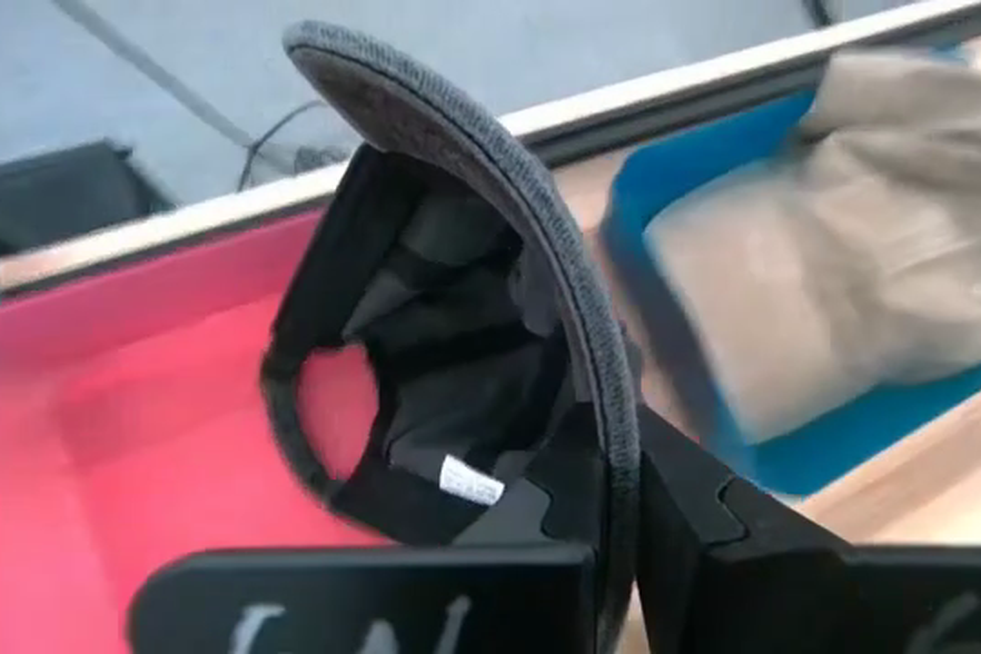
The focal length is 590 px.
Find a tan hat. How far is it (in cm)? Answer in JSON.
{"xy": [871, 260], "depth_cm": 29.4}
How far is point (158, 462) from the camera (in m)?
0.274
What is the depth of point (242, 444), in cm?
28.4
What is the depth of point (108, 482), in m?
0.267
